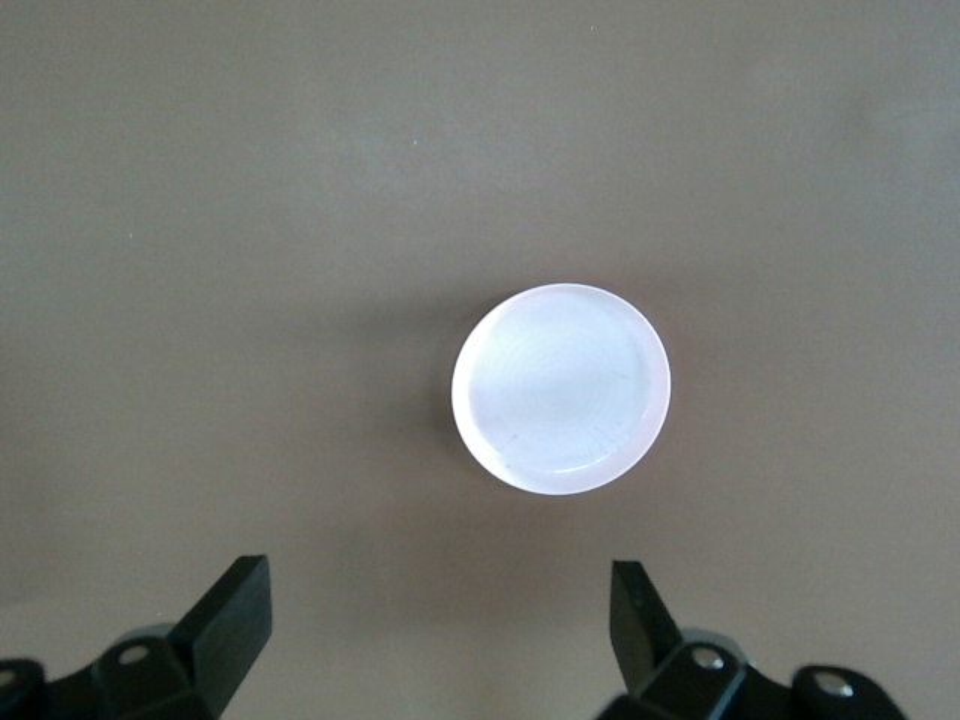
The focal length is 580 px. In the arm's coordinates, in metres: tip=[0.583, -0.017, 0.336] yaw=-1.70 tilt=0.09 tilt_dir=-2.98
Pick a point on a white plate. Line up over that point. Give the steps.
White plate: at (561, 375)
Going straight down, the gripper lands at: (456, 353)
Gap right in the image ≈ 0.089 m
Gap up in the image ≈ -0.021 m
Image right, in the arm's axes = (cos(yaw), sin(yaw)) = (cos(-1.70), sin(-1.70)) = (-0.129, -0.992)
Image up, in the arm's axes = (-sin(yaw), cos(yaw)) = (0.992, -0.129)
Move = gap right × image right + gap up × image up = 0.089 × (-0.129, -0.992) + (-0.021) × (0.992, -0.129) = (-0.032, -0.086) m
Goal = tip + move = (0.583, -0.017) + (-0.032, -0.086) = (0.551, -0.103) m
Length of the move = √((-0.032)² + (-0.086)²) = 0.092 m
Lined up already (within 0.02 m)? 0.092 ≥ 0.02, so no
